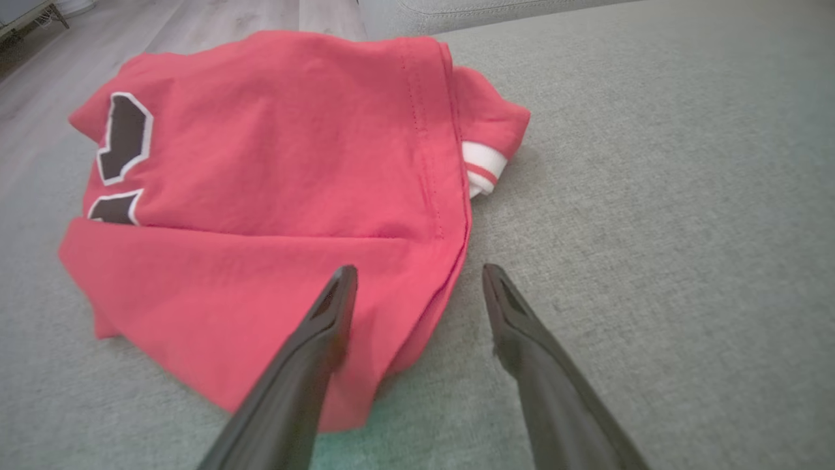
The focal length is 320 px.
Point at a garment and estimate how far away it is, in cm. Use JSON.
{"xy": [280, 163], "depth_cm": 13.8}
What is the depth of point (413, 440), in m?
0.099
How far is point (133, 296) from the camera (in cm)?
11.4
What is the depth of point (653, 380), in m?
0.102
